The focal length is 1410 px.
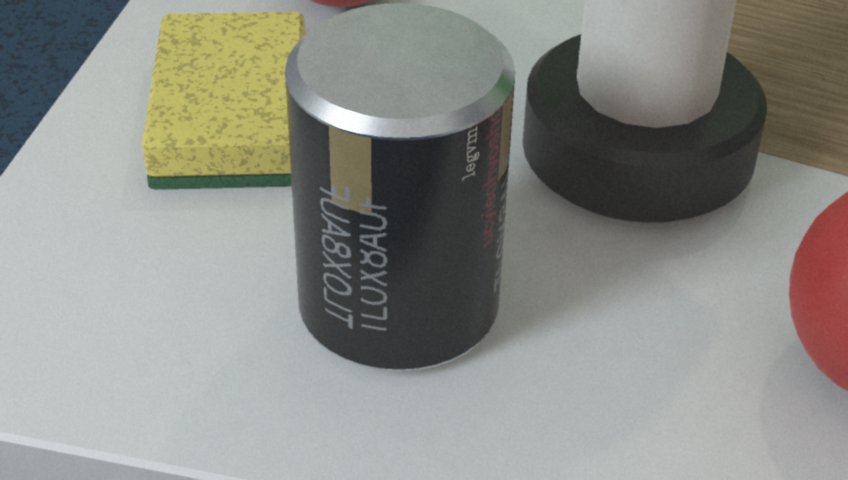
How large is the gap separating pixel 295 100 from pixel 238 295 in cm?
11.1

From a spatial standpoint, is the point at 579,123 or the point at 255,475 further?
the point at 579,123

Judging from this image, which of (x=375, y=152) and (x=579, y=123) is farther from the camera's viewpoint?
(x=579, y=123)

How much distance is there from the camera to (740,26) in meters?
0.670

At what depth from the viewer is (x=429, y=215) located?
0.447 m

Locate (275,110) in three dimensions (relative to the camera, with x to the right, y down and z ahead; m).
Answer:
(-0.060, -0.053, 0.573)

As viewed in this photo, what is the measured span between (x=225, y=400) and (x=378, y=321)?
6.1 centimetres

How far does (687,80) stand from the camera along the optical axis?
1.761 feet

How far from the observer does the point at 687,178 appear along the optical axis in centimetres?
54.2

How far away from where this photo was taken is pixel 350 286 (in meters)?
0.470

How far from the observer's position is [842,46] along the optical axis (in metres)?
0.658

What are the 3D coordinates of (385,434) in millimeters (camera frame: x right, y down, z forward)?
(-13, 66, 475)

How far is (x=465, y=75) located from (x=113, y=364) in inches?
6.50

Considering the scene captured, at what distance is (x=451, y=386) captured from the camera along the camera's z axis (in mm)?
492

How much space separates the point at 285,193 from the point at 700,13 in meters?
0.179

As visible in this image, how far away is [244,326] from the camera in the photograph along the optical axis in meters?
0.513

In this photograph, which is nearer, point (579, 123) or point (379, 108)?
point (379, 108)

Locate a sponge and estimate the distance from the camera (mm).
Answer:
(220,101), 577 mm
